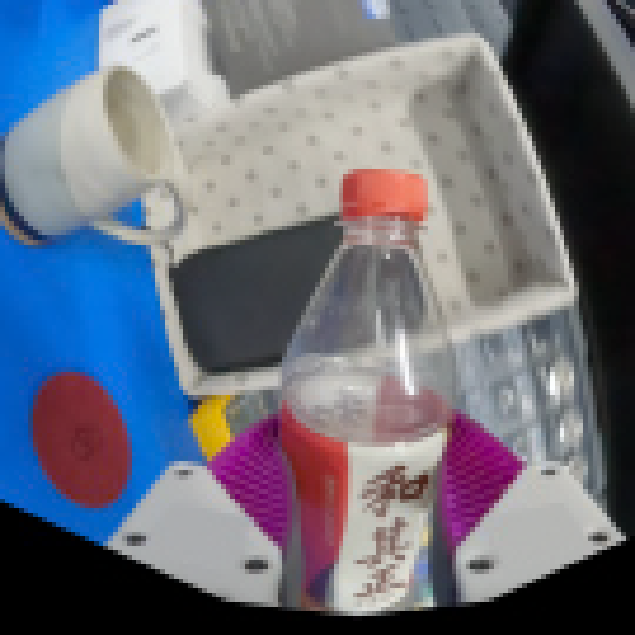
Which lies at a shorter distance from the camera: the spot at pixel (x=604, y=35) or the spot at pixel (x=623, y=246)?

the spot at pixel (x=604, y=35)

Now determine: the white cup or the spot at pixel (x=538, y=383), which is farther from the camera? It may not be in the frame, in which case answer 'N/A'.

the spot at pixel (x=538, y=383)

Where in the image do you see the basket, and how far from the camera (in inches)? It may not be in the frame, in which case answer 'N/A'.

(x=359, y=152), 15.0 inches

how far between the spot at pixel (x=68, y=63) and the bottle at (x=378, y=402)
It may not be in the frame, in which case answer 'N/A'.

about 13.7 inches

